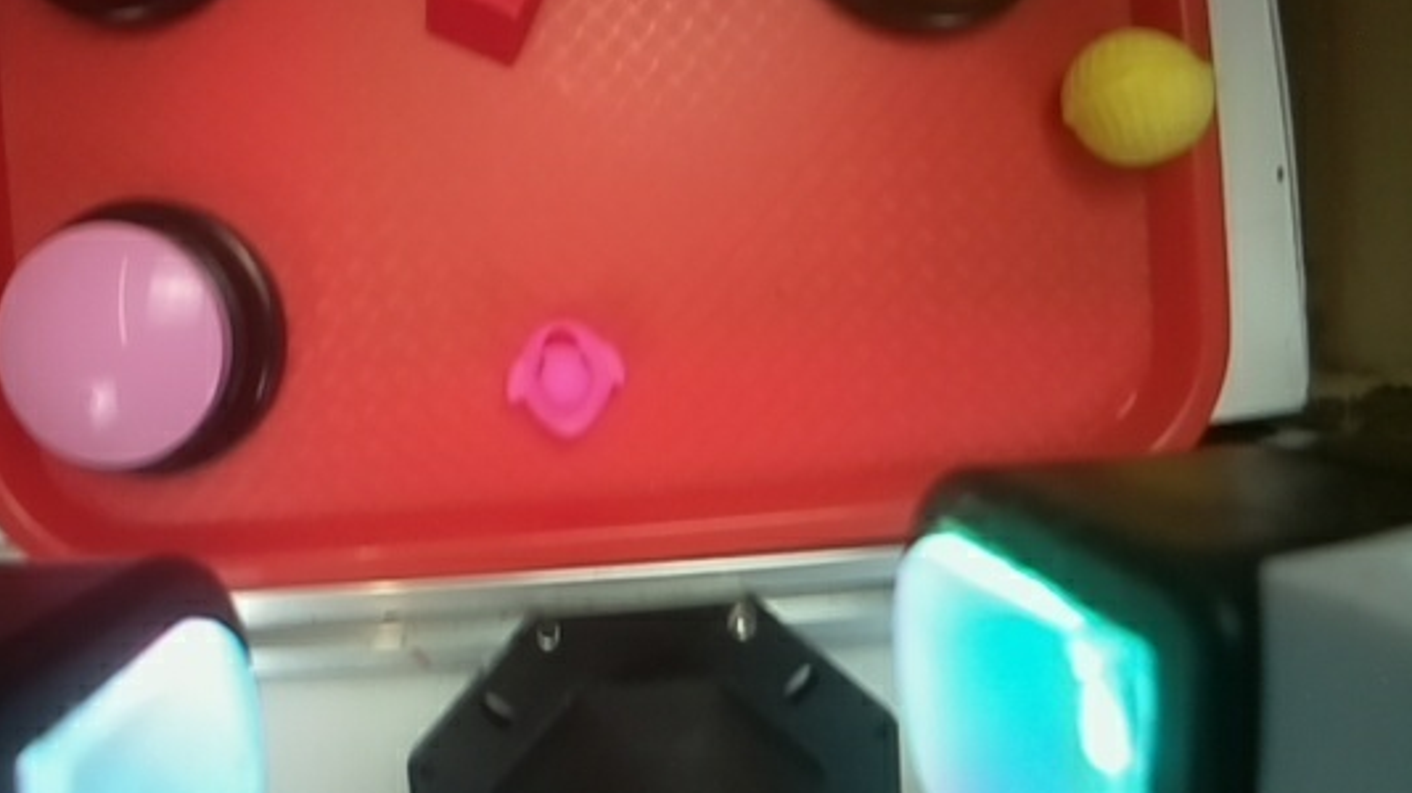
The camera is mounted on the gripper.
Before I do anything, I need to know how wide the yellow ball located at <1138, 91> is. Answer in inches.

1.6

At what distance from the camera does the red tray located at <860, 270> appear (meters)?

0.273

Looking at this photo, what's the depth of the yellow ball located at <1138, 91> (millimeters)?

236

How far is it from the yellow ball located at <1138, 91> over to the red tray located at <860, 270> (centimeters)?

9.2

